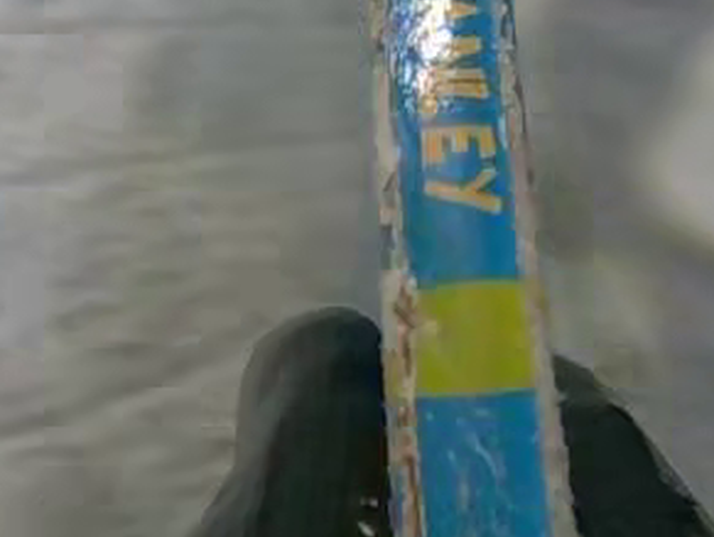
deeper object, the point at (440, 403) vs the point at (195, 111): The point at (195, 111).
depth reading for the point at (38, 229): 33 cm.
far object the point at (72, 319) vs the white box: Not in view.
